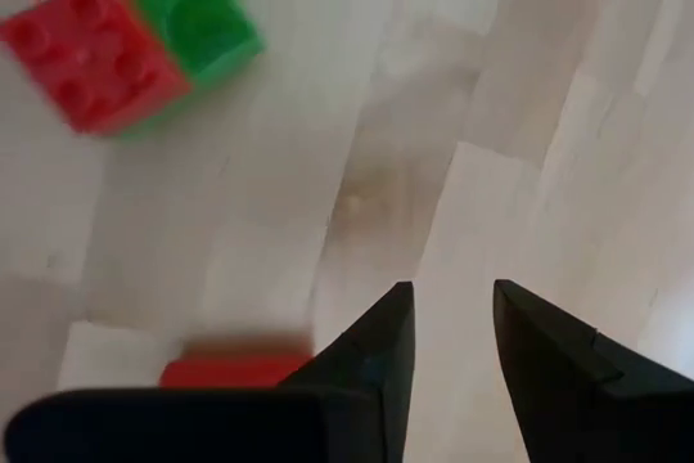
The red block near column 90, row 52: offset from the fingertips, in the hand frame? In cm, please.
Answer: Left: 9.5 cm / up: 6.2 cm / forward: 2.7 cm.
